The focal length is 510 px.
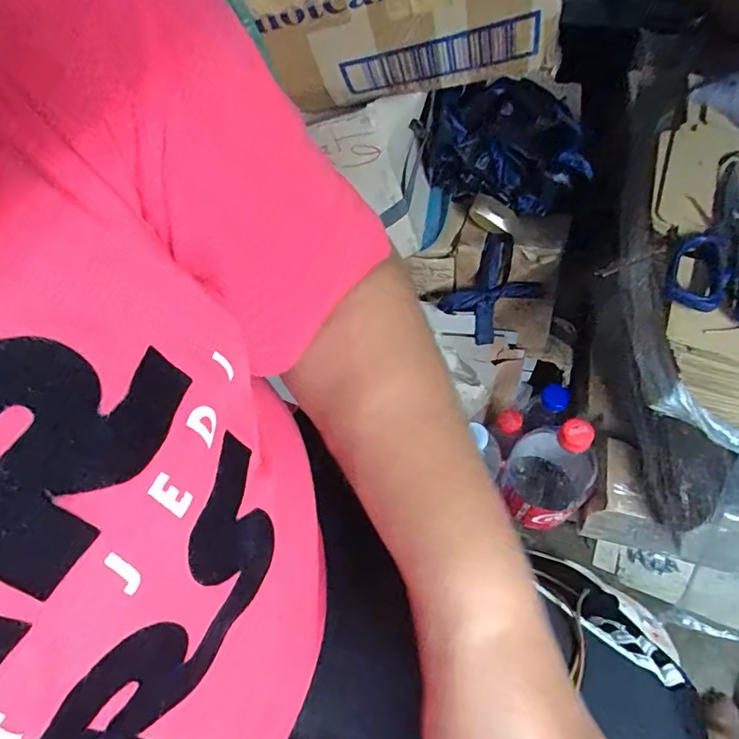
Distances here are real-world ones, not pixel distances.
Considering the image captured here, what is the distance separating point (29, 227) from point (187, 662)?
0.136 m

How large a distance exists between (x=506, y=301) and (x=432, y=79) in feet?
0.780

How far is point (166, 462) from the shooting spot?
15.1 centimetres

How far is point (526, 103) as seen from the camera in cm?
47.4

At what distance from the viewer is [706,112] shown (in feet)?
1.520

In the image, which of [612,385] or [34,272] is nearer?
[34,272]

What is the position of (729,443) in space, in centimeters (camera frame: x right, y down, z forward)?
(24.6, 5.1, 35.0)

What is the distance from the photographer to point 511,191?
21.66 inches

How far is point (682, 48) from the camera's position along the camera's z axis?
65.5 centimetres

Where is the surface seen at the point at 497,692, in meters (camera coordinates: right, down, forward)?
(0.045, 0.113, 0.179)

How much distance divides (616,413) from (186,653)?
1.799 ft

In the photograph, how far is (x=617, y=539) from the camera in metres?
0.599

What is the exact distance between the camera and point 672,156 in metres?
0.434

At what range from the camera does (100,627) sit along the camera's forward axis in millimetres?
135

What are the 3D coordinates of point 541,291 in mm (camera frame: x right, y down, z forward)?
(186, -84, 552)

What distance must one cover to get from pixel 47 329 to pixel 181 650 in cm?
10.5

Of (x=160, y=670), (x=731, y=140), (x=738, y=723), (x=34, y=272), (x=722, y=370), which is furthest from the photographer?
(x=738, y=723)

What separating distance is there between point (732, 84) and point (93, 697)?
2.077ft

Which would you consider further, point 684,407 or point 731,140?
point 731,140

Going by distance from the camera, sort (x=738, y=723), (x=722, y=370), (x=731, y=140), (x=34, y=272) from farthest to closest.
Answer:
(x=738, y=723) → (x=731, y=140) → (x=722, y=370) → (x=34, y=272)

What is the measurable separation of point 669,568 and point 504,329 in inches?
15.89

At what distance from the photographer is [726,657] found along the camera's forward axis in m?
0.644

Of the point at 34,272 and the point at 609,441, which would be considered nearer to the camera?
the point at 34,272
